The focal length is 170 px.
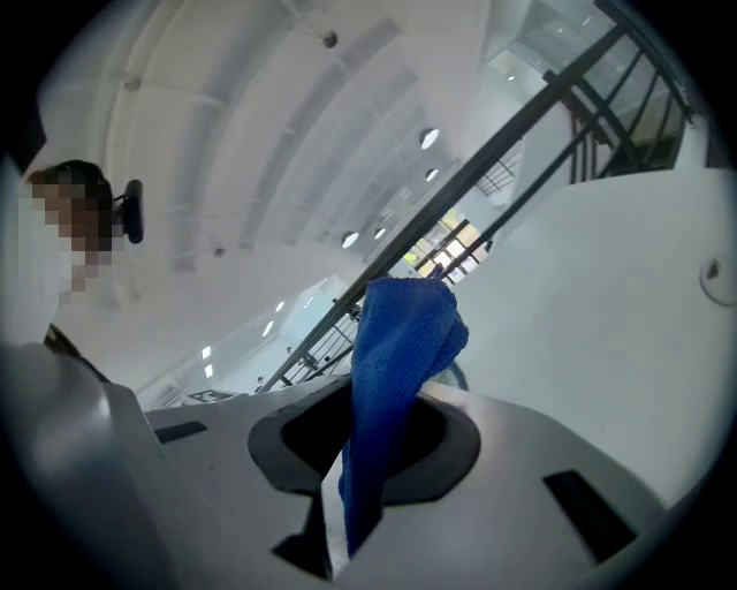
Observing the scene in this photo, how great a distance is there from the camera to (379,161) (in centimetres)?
437.7

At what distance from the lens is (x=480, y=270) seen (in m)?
0.508

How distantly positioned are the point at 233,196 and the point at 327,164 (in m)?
2.202

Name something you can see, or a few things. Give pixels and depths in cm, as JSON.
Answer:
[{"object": "cloth", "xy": [397, 356], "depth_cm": 8.6}]

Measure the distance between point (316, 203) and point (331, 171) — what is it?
0.907m

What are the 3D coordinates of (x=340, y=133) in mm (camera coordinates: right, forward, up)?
(-621, 2984, 3454)

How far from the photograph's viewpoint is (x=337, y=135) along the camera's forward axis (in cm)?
299.5

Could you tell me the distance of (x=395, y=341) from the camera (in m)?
0.090

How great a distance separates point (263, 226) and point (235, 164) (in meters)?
1.582

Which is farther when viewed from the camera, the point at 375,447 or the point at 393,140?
the point at 393,140

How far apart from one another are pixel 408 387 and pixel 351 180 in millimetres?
5322

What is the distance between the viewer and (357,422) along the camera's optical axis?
0.085 metres

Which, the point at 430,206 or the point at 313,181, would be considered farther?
the point at 313,181

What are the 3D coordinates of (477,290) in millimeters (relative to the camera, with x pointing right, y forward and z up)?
(298, 434, 3)

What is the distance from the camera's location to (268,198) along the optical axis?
3.109 metres

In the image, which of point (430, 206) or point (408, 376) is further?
point (430, 206)

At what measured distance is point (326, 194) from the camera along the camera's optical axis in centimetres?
415.8

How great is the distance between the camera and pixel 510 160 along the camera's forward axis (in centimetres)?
306.5
